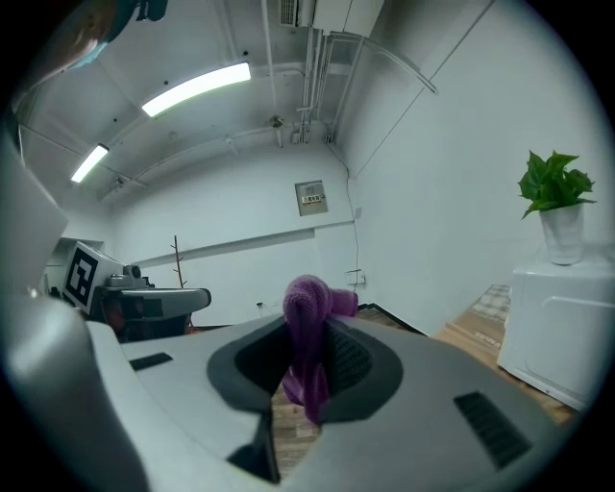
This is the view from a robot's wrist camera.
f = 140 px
Distance of point (288, 264) from camera < 4.9 meters? Answer: Yes.
What's the depth of point (329, 243) in this frame? Answer: 2.3 meters.
How far from the camera would you say point (350, 142) is? Answer: 1.9 meters.
Could you tell me how far apart point (350, 142) and point (288, 264) really are? Answer: 2.1 meters.
